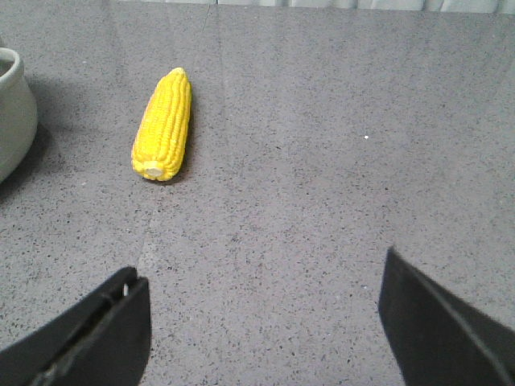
Operator: Along the approach direction, how far must the gripper still advance to reach the corn? Use centimeters.
Robot: 28.4 centimeters.
Operator: hmm, the corn... left of my hand or right?
Robot: Left!
